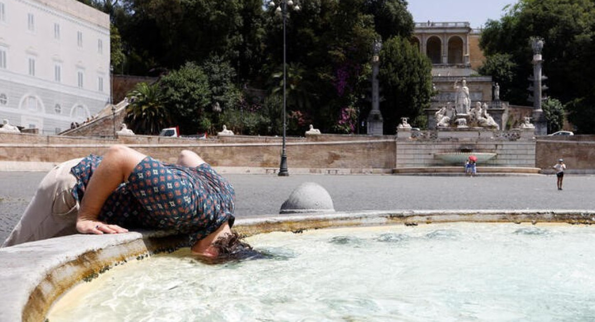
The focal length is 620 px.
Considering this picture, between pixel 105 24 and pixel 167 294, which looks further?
pixel 105 24

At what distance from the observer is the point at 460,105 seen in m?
33.8

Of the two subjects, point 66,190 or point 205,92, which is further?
point 205,92

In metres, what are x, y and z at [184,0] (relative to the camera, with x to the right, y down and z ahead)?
(-8.87, -12.52, 48.50)

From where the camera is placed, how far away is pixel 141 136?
34.8 meters

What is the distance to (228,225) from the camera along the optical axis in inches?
189

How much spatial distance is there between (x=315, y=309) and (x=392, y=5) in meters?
53.0

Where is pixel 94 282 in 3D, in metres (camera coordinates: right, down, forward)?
(-1.22, 0.73, 3.73)

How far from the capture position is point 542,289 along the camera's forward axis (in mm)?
4066

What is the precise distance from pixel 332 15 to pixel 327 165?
17840mm

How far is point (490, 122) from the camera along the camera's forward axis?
1324 inches

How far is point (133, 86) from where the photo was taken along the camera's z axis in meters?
53.8

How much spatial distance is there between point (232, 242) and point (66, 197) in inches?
49.3

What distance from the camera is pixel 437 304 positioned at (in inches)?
143

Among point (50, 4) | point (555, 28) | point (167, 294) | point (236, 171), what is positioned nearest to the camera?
point (167, 294)

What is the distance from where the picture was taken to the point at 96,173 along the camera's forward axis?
4.10m

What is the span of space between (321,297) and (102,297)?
1.28 meters

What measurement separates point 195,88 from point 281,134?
22.9 feet

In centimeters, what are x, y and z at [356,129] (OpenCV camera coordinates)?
(460, -247, 4869)

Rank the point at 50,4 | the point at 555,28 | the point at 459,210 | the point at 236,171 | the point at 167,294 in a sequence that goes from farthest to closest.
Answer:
the point at 555,28, the point at 50,4, the point at 236,171, the point at 459,210, the point at 167,294

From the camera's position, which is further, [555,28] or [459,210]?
[555,28]

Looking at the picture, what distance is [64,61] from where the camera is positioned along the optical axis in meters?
44.0

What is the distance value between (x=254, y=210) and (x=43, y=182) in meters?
7.01
